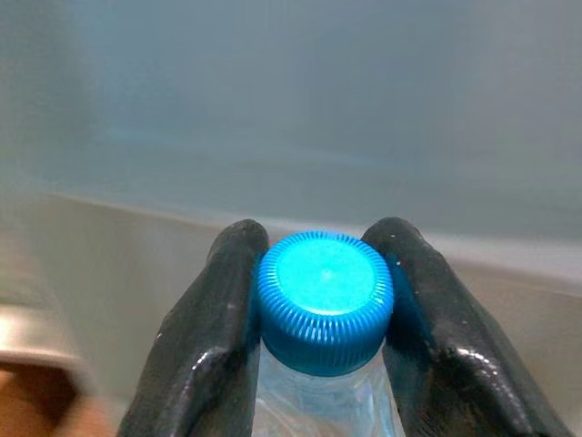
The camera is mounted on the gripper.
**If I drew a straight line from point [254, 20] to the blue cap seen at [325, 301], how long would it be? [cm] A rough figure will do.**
15 centimetres.

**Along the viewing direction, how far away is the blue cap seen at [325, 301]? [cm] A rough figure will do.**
7 centimetres.

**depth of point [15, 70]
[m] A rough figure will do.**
0.17 metres.

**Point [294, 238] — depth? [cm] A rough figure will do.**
8 centimetres.

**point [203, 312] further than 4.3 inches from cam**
No.

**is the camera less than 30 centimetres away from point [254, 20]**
Yes.

